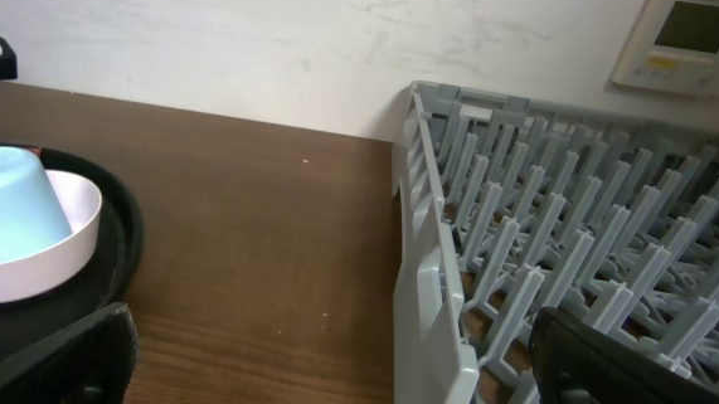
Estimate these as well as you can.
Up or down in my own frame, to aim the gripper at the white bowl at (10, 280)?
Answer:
down
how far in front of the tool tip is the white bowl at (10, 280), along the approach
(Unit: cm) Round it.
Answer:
14 cm
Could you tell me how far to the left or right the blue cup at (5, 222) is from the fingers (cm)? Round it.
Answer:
21 cm left
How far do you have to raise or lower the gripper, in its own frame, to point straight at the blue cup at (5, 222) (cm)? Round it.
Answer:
6 cm down
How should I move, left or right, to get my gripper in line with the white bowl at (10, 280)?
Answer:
left
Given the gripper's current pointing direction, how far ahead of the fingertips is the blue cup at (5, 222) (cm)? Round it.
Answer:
15 cm
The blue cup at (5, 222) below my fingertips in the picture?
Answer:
no
